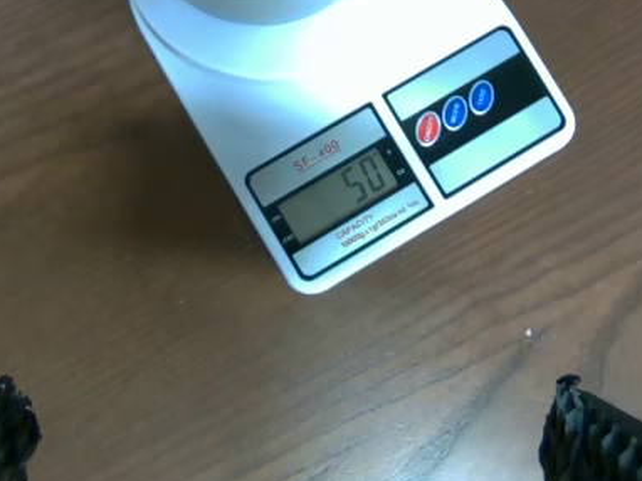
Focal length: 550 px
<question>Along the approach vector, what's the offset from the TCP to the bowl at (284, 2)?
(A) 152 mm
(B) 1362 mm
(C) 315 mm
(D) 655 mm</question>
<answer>A</answer>
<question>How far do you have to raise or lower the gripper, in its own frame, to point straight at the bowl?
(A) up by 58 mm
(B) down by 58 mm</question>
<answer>A</answer>
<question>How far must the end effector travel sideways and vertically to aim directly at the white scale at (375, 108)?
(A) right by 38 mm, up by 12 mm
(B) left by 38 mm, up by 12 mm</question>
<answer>A</answer>
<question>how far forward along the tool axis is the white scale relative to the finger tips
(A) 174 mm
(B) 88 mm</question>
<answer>A</answer>
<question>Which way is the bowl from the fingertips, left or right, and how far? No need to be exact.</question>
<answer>Left by 2 mm.</answer>
